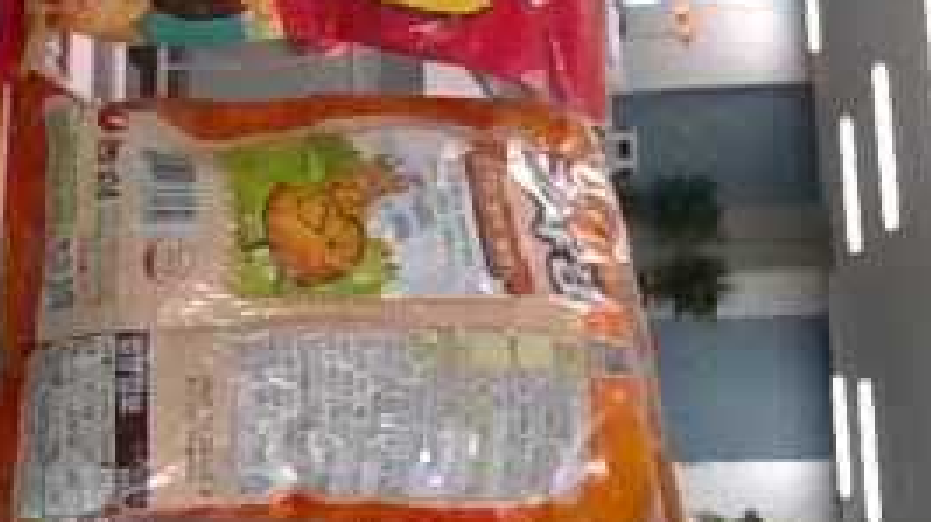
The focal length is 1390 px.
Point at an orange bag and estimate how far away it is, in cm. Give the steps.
Pixel: (323, 310)
Edge pixels: (0, 322), (641, 319)
Apparent span = √((641 - 0)² + (322 - 319)²) = 641 px
Actual span ≈ 20.7 cm
Distance = focal length · actual span / apparent span = 1390 · 20.7 / 641 = 44.9 cm
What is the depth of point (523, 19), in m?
0.475
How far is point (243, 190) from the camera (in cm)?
43.3
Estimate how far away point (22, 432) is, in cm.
40.6
